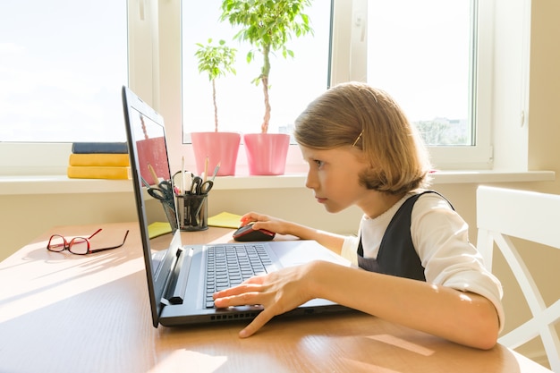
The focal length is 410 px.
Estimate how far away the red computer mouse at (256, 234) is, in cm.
100.2
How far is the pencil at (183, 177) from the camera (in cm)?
114.5
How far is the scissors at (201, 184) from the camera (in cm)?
115.1
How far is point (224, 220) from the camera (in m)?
1.256
